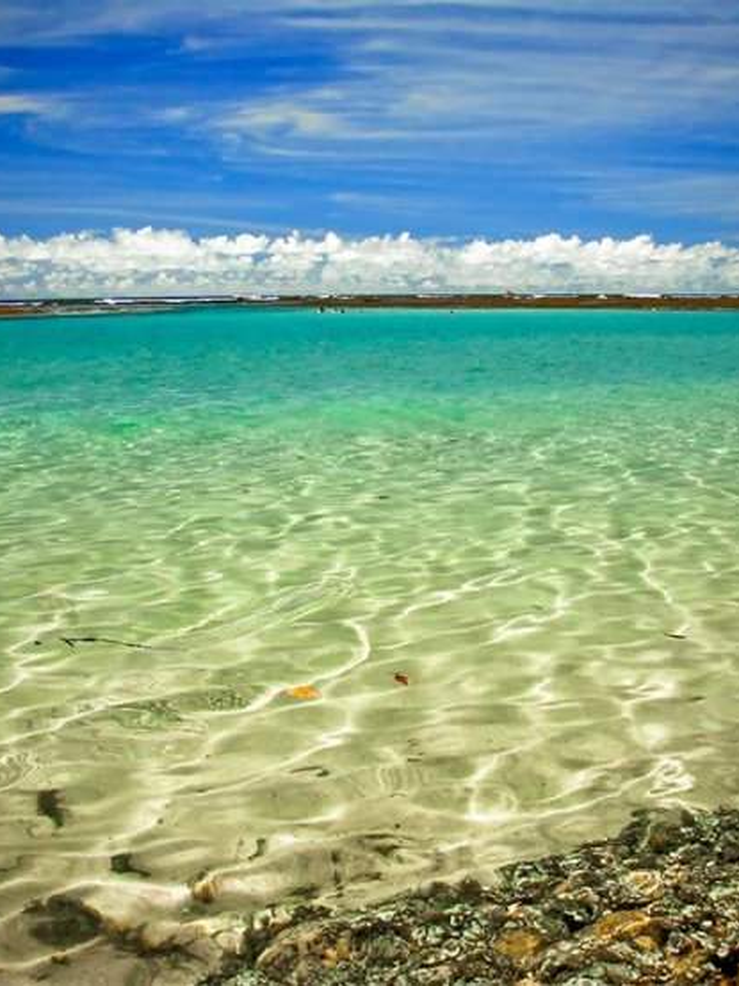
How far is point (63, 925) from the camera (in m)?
2.775
